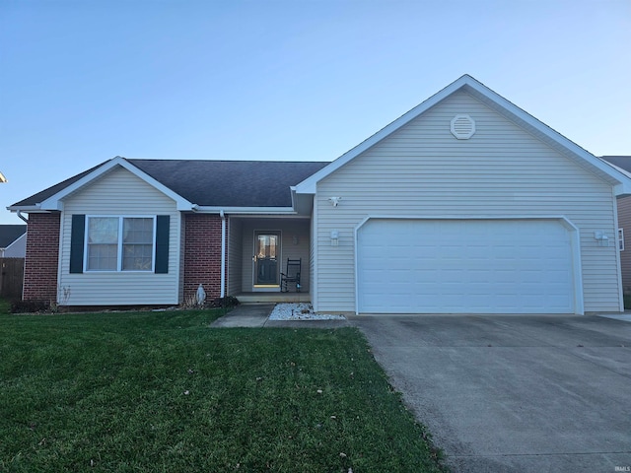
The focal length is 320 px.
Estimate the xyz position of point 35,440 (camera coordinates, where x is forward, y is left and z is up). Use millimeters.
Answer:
(2555, 2207, -1616)

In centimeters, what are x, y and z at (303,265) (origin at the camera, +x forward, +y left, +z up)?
(1278, 49, -115)

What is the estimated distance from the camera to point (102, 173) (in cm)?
919

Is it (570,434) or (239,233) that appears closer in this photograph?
(570,434)

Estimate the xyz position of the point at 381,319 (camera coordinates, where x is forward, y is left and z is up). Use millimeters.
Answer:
(7566, -1533, -1949)

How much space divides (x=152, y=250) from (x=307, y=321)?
5.22 meters

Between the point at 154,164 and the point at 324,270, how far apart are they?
9.39 m

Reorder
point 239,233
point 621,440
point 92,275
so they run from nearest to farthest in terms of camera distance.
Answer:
point 621,440 → point 92,275 → point 239,233

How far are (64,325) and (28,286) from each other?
426 cm

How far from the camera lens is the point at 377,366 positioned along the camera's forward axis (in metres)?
4.36

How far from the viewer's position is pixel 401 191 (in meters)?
8.44

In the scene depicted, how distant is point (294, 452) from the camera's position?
2.38 meters

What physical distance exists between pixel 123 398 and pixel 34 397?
35.4 inches

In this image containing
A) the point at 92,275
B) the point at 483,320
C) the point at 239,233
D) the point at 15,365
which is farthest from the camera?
the point at 239,233

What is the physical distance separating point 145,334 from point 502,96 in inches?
385

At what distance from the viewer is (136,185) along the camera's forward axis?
940 centimetres

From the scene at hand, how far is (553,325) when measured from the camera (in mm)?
6953

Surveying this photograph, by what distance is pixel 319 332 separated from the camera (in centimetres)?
611

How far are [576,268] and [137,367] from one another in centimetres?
985

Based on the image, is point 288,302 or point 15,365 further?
point 288,302

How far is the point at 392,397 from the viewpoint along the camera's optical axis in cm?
338

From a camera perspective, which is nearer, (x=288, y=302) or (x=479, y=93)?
(x=479, y=93)

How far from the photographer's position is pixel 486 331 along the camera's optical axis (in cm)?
641
